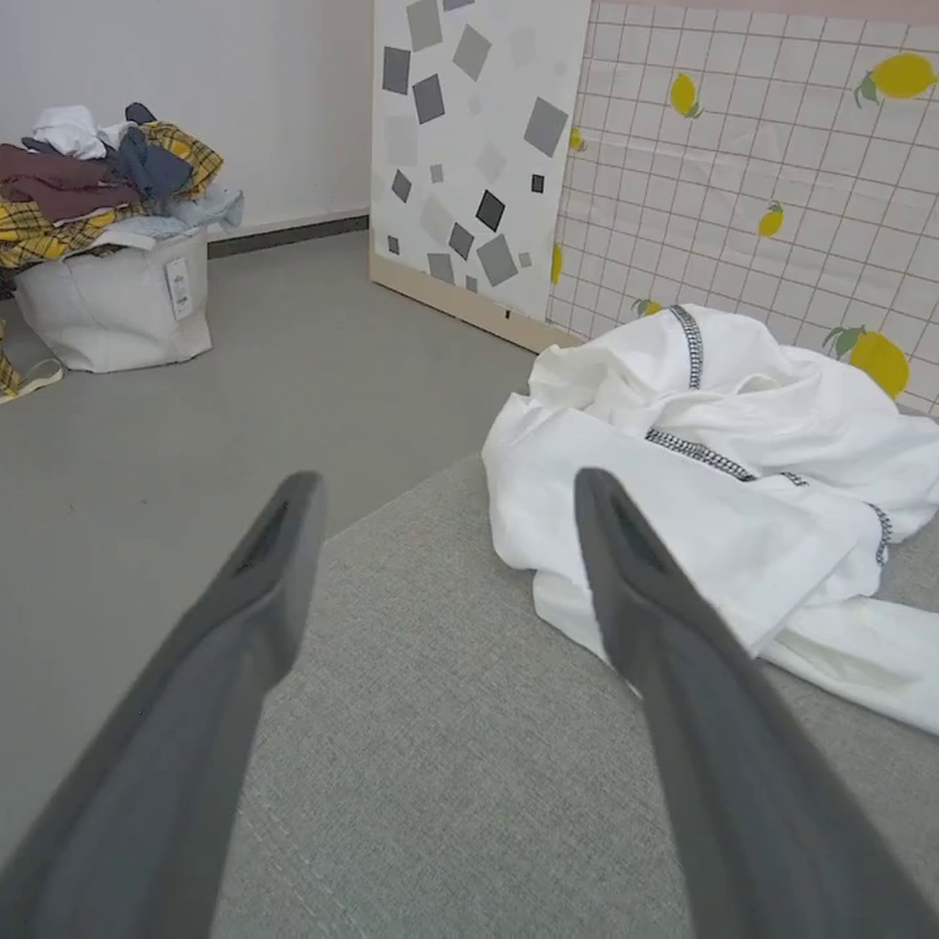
> Depth estimate for the garment at 69,184, please. Measure in m. A rough figure will do. Answer in a sentence.
The garment at 69,184 appears at a camera distance of 1.01 meters.
> Depth estimate for the cloth at 776,467, please. Measure in m. A rough figure will do. Answer in a sentence.
The cloth at 776,467 appears at a camera distance of 0.30 meters.
> Depth estimate for the white laundry bag at 110,304, please. Measure in m. A rough figure will do. Answer in a sentence.
The white laundry bag at 110,304 appears at a camera distance of 1.14 meters.
> Guess the length of the white laundry bag at 110,304. Measure in m. A rough figure will do. Answer in a sentence.
The estimated length of the white laundry bag at 110,304 is 0.33 meters.
> What's the actual width across the white laundry bag at 110,304, in m? A rough figure will do. Answer in a sentence.
The white laundry bag at 110,304 measures 0.22 meters across.
